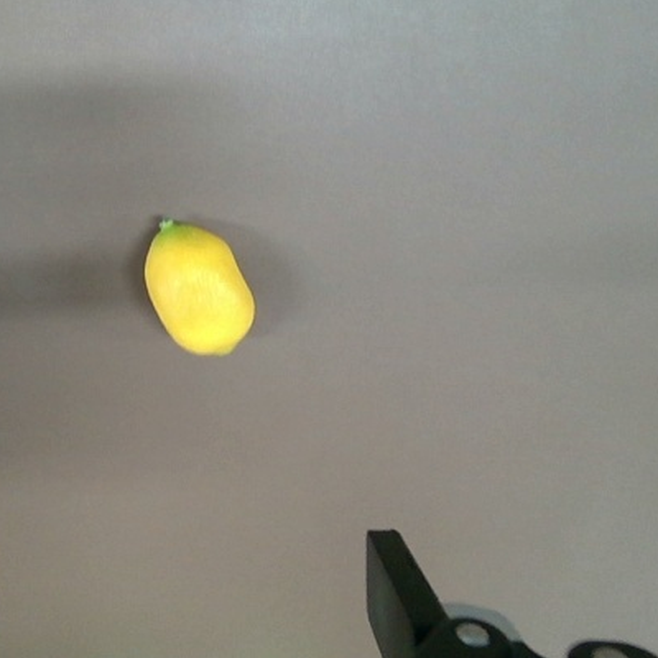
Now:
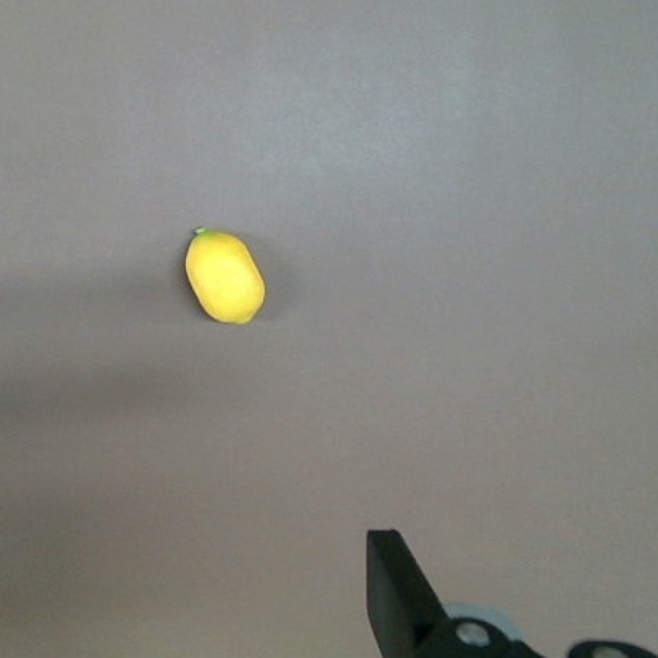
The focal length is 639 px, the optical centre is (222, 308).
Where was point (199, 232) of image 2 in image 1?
[165, 227]
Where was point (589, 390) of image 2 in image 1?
[655, 427]
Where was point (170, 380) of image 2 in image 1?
[125, 408]
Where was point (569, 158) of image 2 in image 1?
out of view
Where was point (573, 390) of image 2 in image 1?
[635, 427]
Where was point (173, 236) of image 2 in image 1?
[129, 223]
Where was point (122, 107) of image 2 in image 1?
[50, 32]
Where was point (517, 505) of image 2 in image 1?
[545, 550]
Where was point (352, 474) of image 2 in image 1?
[353, 516]
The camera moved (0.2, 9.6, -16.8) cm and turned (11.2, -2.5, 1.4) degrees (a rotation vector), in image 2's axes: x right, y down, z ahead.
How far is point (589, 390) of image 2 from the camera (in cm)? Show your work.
In image 1: (655, 427)
Lens distortion: small
Corrected for the turn = (655, 427) rotated by (-11.2, 2.5, -1.4) degrees = (729, 557)
Shift in y = 557 − 390 = 167 px
Pixels from centre = 557 − 308 = 249 px
Depth = (focal length × move down − pixels from centre × move ahead) / shift = (639 × 9.6 − 249 × (-16.8)) / 167 = (6134.4 − (-4183.2)) / 167 = 10317.6 / 167 = 61.8 cm
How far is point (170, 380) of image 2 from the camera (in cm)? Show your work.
In image 1: (125, 408)
Lens distortion: small
Corrected for the turn = (125, 408) rotated by (-11.2, 2.5, -1.4) degrees = (153, 543)
Shift in y = 543 − 380 = 163 px
Pixels from centre = 543 − 308 = 235 px
Depth = (focal length × move down − pixels from centre × move ahead) / shift = (639 × 9.6 − 235 × (-16.8)) / 163 = (6134.4 − (-3948)) / 163 = 10082.4 / 163 = 61.9 cm
